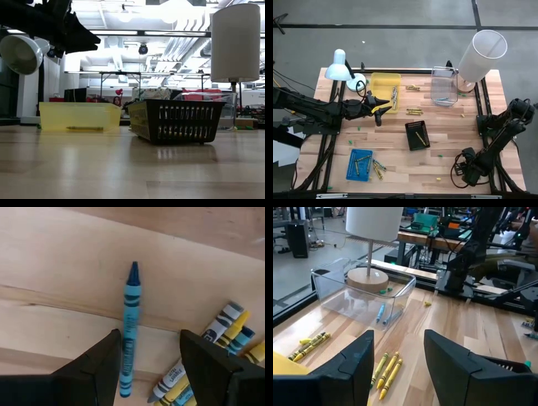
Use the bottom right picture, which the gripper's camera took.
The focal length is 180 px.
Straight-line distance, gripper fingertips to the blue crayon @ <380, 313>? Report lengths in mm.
298

